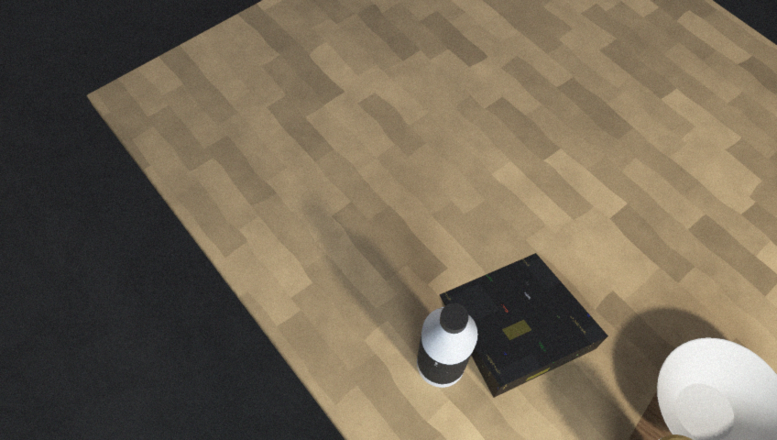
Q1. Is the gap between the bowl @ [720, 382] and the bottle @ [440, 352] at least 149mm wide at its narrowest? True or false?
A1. True

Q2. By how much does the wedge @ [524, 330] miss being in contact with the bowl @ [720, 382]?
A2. 70mm

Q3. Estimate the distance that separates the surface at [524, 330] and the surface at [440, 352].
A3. 160mm

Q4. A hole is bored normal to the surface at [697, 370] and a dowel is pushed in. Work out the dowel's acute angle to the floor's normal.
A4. 50 degrees

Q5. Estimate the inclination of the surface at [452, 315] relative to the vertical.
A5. 90 degrees

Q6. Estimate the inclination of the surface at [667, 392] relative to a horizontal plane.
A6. 51 degrees

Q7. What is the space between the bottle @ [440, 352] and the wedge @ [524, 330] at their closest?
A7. 9mm

